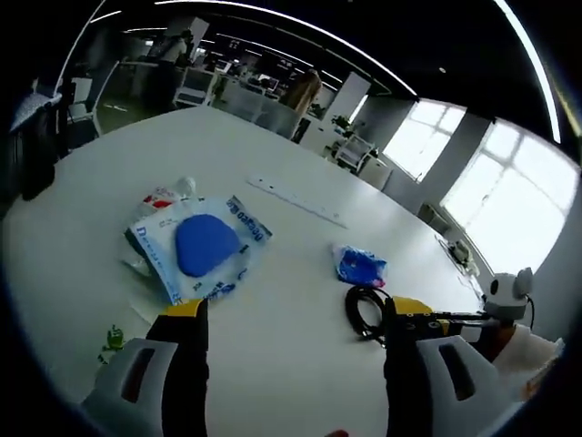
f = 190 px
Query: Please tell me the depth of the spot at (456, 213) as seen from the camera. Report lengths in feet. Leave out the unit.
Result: 6.3
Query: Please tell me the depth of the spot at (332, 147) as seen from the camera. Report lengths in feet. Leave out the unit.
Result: 10.6
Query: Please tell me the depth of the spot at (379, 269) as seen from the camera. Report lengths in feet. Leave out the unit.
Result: 1.3
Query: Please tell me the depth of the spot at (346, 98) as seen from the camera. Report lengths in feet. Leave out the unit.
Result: 16.2
